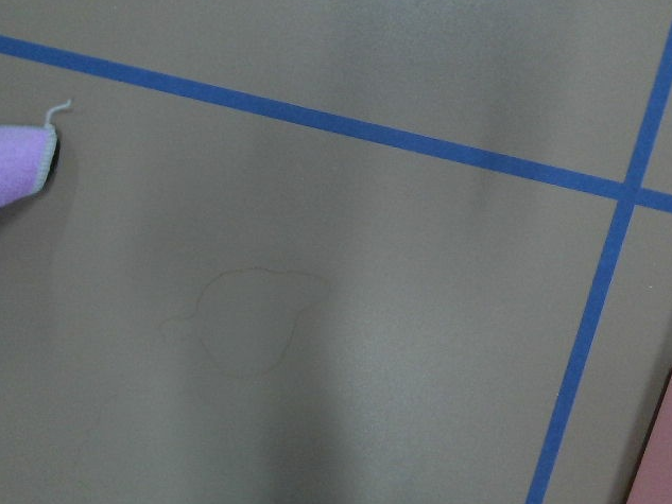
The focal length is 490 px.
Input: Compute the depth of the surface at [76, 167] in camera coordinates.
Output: I'd estimate 29.3 centimetres.
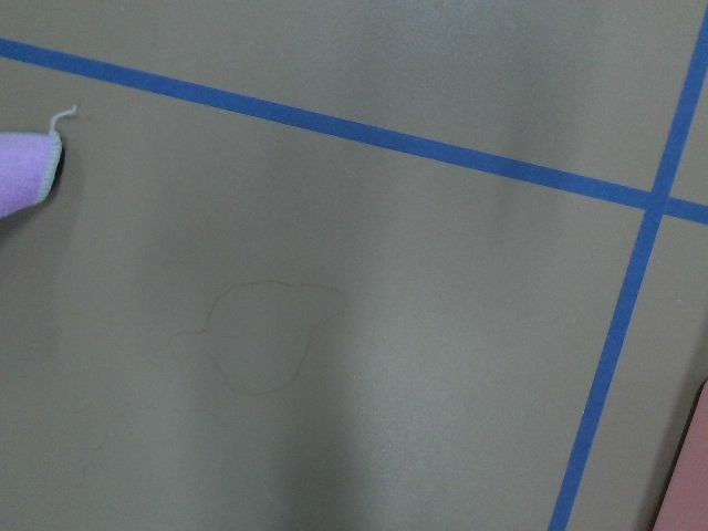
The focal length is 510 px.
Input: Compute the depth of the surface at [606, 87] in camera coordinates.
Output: I'd estimate 27.3 centimetres.
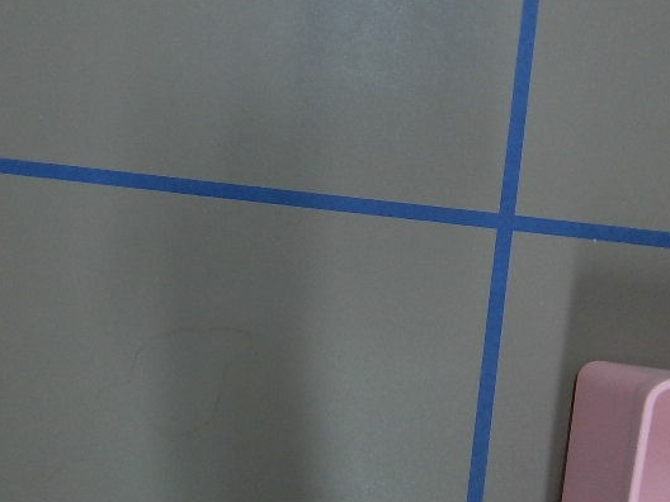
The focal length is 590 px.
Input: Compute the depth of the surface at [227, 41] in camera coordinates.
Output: I'd estimate 38.0 centimetres.
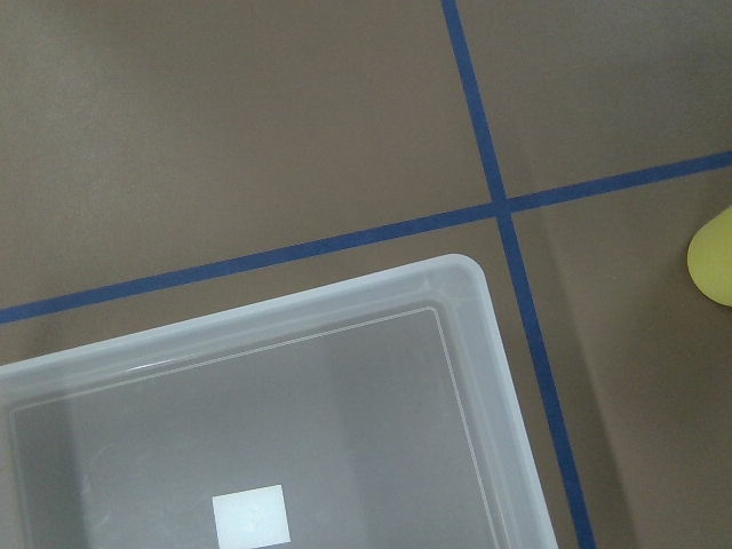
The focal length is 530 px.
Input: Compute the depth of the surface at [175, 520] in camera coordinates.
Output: I'd estimate 33.5 centimetres.
